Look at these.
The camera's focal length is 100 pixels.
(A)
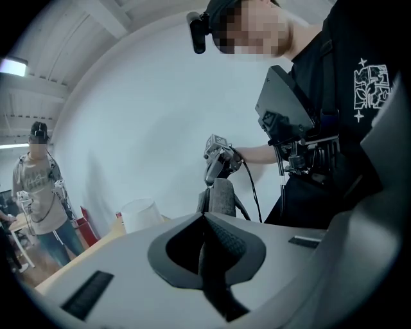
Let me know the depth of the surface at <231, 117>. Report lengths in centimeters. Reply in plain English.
The surface at <231, 117> lies at roughly 52.7 cm from the camera.
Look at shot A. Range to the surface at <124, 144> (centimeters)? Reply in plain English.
In camera coordinates, the surface at <124, 144> has a depth of 59.4 cm.
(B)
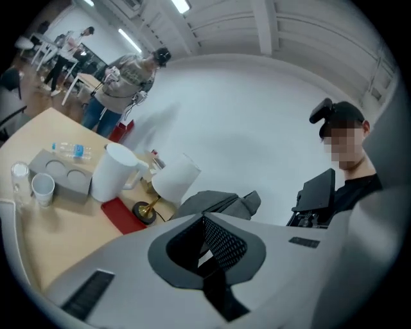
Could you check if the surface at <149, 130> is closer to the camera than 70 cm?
no
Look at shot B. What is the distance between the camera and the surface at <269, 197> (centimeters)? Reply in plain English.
The distance from the camera to the surface at <269, 197> is 53.2 cm.
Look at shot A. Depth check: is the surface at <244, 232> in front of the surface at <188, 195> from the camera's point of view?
yes
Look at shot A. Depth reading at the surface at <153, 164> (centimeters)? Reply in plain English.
The surface at <153, 164> appears at a camera distance of 58.4 cm.
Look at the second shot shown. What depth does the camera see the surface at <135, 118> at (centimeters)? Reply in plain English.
The surface at <135, 118> lies at roughly 145.6 cm from the camera.
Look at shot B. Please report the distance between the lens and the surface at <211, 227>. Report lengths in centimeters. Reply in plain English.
The surface at <211, 227> appears at a camera distance of 8.2 cm.
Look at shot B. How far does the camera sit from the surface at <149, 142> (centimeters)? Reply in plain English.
The surface at <149, 142> appears at a camera distance of 106.3 cm.
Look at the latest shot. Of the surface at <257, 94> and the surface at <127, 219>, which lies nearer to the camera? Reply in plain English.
Of the surface at <257, 94> and the surface at <127, 219>, the lower depth value goes to the surface at <127, 219>.
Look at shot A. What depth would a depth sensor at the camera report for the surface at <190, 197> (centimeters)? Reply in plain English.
The range from the camera to the surface at <190, 197> is 57.9 cm.
